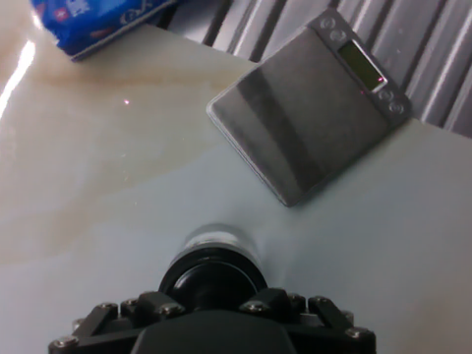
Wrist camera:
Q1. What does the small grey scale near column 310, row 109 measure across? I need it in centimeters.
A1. Somewhere near 12.5 cm.

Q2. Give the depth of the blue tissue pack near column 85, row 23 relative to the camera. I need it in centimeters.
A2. About 31.7 cm from the camera.

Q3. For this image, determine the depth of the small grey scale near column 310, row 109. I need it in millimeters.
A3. Close to 339 mm.

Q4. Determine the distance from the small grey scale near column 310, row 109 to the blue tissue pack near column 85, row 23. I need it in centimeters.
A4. Around 17.6 cm, point to point.

